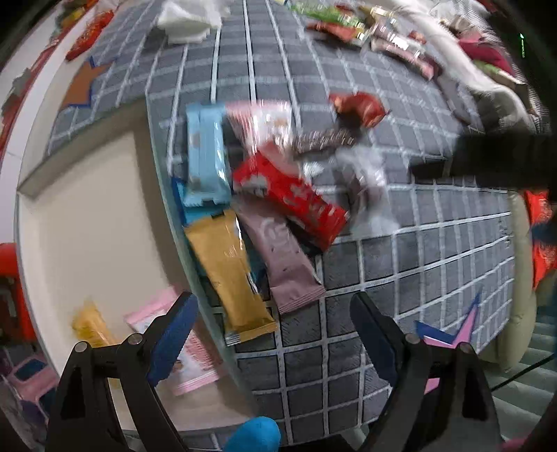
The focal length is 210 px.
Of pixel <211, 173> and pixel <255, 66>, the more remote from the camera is pixel <255, 66>.
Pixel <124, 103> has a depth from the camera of 13.5 cm.
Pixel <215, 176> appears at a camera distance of 15.6 cm.
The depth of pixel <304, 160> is 17.2 cm.
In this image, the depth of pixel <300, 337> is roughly 16.0 cm.
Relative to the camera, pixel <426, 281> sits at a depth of 17.2 cm.
